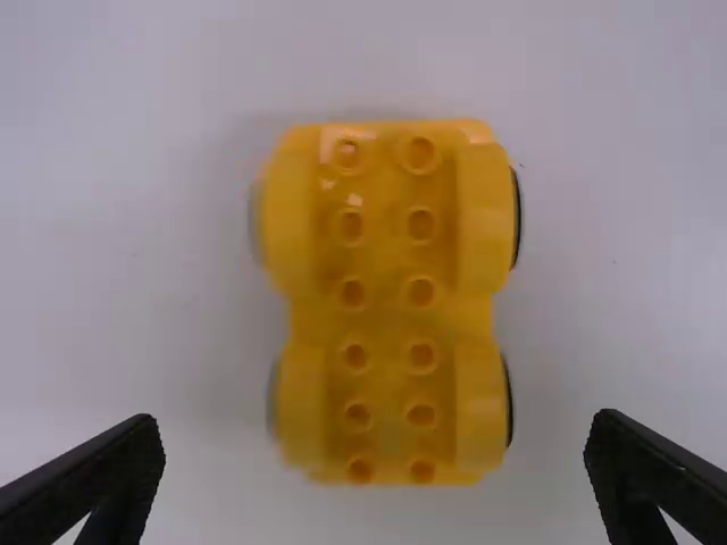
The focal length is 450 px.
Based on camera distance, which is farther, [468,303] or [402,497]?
[402,497]

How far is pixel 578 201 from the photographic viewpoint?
119 mm

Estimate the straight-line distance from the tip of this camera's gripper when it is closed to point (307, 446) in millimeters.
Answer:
19

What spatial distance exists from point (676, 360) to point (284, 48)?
13.9 centimetres

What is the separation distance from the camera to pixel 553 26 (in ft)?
0.36

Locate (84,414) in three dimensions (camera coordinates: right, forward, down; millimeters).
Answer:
(-93, 141, 44)

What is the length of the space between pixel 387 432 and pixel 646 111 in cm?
10.5

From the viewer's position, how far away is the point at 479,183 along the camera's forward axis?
0.09 metres

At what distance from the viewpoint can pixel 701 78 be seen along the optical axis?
0.11 metres

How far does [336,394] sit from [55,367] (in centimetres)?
9.7

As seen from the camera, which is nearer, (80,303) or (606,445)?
(606,445)

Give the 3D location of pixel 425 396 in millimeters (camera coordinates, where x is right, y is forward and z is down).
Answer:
(12, 105, 28)

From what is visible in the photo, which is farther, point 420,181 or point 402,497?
point 402,497

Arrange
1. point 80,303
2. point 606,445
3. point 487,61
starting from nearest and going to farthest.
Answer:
point 606,445, point 487,61, point 80,303

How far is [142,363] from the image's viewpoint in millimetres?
136

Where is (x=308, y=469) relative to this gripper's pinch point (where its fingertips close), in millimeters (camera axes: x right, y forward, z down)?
(-16, 12, 12)

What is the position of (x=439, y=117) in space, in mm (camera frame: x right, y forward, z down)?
(17, 116, -42)

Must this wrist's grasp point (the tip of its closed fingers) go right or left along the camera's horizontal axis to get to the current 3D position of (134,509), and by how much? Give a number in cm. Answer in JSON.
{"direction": "left", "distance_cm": 4.6}

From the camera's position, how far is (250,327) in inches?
5.18

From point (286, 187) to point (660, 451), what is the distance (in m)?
0.08

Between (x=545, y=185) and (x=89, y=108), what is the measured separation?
12.6 centimetres

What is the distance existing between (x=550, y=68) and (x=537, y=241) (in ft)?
0.15

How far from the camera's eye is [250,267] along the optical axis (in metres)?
0.13

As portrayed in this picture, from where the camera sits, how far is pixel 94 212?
0.13 metres

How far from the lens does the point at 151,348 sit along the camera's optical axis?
0.14 m

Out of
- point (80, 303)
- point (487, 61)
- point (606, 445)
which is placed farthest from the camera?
point (80, 303)

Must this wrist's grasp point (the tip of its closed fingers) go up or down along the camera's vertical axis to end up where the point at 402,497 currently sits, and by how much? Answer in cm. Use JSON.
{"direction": "down", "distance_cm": 3.6}
